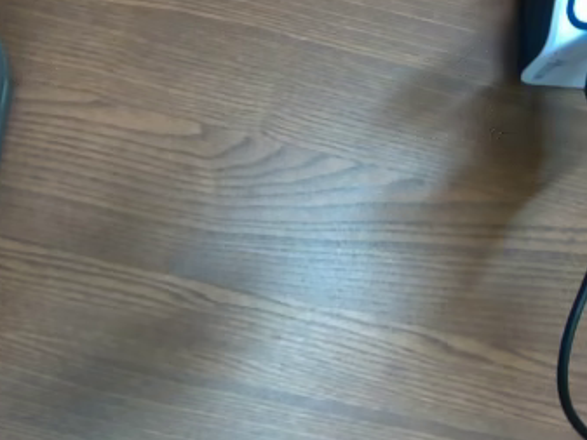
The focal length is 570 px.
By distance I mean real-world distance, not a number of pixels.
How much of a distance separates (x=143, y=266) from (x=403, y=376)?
0.225m

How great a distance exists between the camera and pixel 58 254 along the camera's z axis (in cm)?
43.2

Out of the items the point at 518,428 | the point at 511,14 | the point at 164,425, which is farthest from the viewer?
the point at 511,14

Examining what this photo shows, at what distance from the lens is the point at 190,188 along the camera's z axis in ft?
1.470

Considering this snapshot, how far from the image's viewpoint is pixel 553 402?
46.8 centimetres

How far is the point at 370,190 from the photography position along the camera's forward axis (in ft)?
1.525

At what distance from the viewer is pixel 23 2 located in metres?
0.446

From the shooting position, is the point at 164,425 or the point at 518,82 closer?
the point at 164,425

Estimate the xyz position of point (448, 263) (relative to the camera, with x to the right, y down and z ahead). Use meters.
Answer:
(0.127, 0.036, 0.467)

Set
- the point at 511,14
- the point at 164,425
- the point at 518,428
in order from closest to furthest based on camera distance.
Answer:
1. the point at 164,425
2. the point at 518,428
3. the point at 511,14

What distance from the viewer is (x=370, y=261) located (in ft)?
1.508

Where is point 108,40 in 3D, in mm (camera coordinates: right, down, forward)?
(-147, -143, 451)

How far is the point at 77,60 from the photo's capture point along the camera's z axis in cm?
44.7

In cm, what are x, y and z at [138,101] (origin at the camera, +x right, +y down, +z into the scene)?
(-12.3, -9.4, 44.9)

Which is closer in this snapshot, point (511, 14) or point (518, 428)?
point (518, 428)

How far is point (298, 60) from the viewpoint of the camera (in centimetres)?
46.8

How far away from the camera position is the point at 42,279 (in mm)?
430

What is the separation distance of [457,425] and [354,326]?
118 mm

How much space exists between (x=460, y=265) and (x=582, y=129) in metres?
0.162

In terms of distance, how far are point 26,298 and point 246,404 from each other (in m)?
0.188

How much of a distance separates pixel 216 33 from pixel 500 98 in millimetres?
244

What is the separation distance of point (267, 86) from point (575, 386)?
35.8 centimetres
